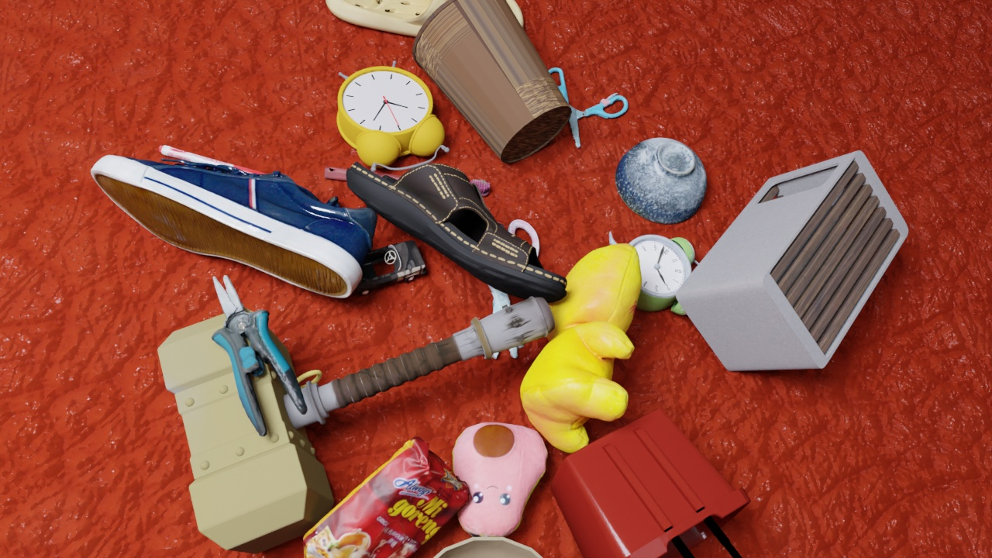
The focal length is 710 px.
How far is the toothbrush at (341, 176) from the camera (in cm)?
81.8
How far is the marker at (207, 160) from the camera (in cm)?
78.8
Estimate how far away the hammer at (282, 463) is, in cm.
63.0
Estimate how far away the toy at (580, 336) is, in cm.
69.5
